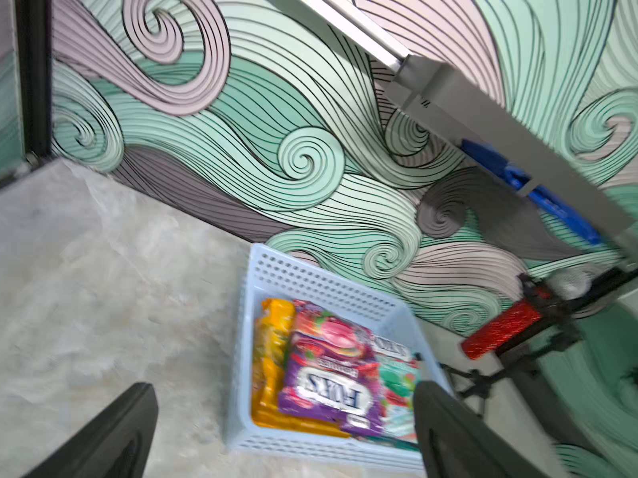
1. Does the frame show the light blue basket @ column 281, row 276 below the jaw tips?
No.
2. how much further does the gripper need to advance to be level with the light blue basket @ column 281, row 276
Close to 0.330 meters.
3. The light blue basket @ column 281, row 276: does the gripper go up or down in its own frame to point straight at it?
You'd move down.
